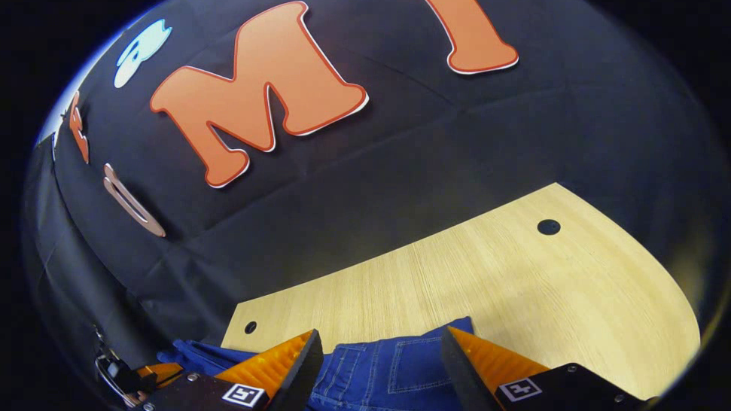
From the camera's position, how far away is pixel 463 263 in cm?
45.5

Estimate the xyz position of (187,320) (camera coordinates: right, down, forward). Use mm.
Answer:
(-682, 459, 623)

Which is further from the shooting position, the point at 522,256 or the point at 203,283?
the point at 203,283

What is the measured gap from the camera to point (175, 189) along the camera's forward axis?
1.410ft

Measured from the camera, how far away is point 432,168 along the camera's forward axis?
18.22 inches

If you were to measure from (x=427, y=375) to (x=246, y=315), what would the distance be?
637 mm

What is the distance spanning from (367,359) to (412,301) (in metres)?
0.164

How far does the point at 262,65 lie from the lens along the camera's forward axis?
0.317 metres

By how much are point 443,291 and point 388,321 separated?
126 millimetres

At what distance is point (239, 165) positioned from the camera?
0.420 m

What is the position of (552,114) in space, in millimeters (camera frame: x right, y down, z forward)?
(411, -249, 382)

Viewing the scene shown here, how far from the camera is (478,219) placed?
0.545 metres

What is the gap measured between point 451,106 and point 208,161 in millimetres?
478

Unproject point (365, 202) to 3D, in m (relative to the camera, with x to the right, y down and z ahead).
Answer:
(0.000, -0.006, 0.501)

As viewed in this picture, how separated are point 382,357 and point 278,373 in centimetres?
30.2

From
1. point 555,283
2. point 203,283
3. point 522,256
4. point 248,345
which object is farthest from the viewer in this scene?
point 203,283

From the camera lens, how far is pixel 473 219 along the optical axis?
55.4 cm

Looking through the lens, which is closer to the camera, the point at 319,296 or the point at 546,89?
the point at 546,89

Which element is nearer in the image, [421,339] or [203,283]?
[421,339]

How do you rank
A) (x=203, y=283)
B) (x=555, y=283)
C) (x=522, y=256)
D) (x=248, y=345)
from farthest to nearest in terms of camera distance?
(x=203, y=283), (x=248, y=345), (x=522, y=256), (x=555, y=283)

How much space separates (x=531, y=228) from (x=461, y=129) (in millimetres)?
281

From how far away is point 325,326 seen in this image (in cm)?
47.6

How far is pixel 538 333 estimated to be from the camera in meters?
0.242
